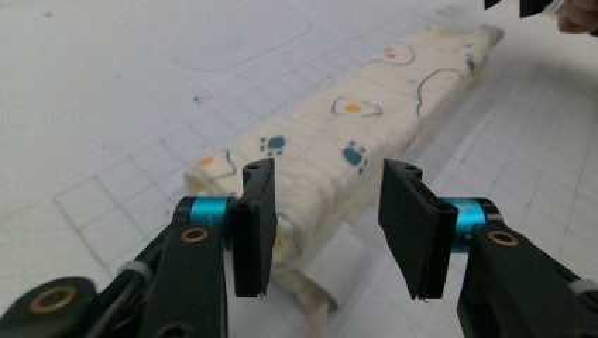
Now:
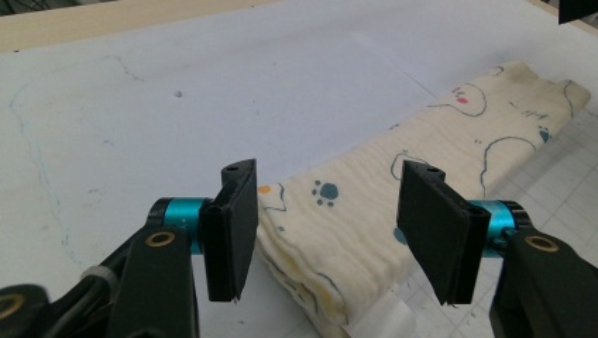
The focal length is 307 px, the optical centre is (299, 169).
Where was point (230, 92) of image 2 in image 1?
[101, 12]
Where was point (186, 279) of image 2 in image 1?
on the gripper
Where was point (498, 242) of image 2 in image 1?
on the gripper
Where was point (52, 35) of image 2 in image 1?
out of view
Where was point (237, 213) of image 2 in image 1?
on the gripper
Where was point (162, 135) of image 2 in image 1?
[31, 42]
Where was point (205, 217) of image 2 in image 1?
on the gripper
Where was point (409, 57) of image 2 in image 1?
out of view
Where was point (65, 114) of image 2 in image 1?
out of view
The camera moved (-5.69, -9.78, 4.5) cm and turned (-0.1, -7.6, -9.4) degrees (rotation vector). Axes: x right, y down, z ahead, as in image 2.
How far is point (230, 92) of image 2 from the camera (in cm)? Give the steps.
In image 1: (101, 12)
Lens distortion: small
Without the rotation = (101, 12) rotated by (0.1, 7.6, 9.4) degrees = (180, -3)
Shift in y = -3 - 92 = -95 px
Pixels from centre = -3 - 169 = -172 px
Depth = (focal length × move down - pixels from centre × move ahead) / shift = (307 × (-9.78) - (-172) × 4.5) / (-95) = (-3002.46 - (-774)) / (-95) = -2228.46 / (-95) = 23.5 cm
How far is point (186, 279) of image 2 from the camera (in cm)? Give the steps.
In image 1: it moves with the camera, so can't triangulate
Depth by eye ≈ 5.5 cm
